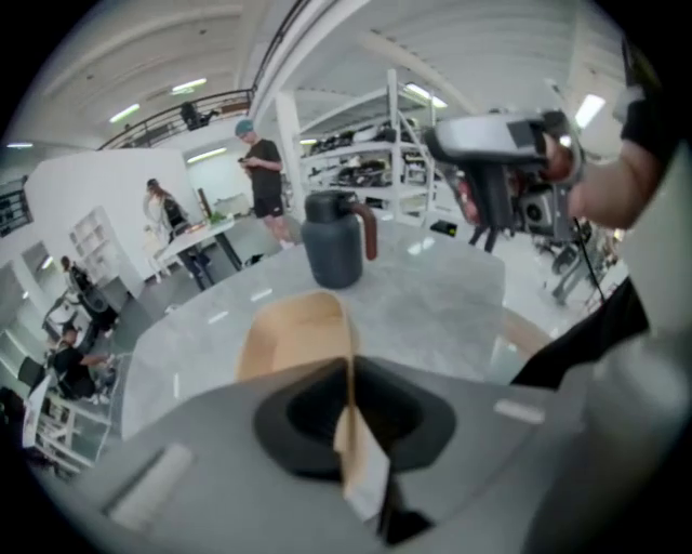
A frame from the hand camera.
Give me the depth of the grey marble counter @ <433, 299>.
342 millimeters
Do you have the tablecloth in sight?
no
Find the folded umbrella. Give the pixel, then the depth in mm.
I can't find the folded umbrella in this picture.
